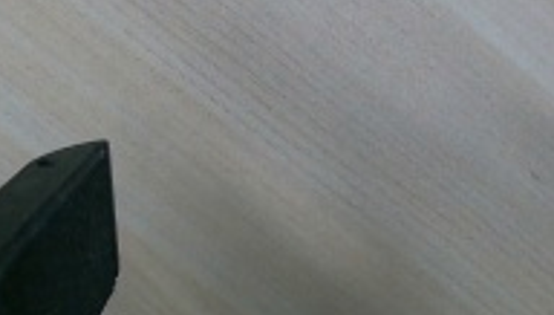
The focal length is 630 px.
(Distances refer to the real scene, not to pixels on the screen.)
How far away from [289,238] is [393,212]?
24mm

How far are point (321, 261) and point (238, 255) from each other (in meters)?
0.02

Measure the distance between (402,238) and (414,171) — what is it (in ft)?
0.05

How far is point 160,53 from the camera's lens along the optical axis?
0.14 m

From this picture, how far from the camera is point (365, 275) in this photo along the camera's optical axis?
5.52 inches

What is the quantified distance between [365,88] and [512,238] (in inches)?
1.93

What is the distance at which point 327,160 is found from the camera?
0.462ft

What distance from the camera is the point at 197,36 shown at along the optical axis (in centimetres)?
13.9

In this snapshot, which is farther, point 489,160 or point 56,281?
point 489,160

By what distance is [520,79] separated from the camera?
14.8cm

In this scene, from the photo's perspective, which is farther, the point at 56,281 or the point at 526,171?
the point at 526,171

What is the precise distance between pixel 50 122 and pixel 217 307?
53mm

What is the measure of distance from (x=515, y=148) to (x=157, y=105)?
0.273 ft

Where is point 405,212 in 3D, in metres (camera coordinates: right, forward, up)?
(0.029, 0.142, -0.012)

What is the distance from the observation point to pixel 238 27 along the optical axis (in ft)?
0.46

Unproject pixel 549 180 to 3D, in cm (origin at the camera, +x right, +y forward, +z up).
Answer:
(6.5, 14.7, -0.5)

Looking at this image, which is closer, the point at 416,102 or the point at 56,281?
the point at 56,281

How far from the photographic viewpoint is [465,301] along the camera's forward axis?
0.468 feet

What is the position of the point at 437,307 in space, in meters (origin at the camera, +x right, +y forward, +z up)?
(0.036, 0.142, -0.034)

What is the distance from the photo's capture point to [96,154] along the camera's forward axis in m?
0.09

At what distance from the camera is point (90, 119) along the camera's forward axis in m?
0.14
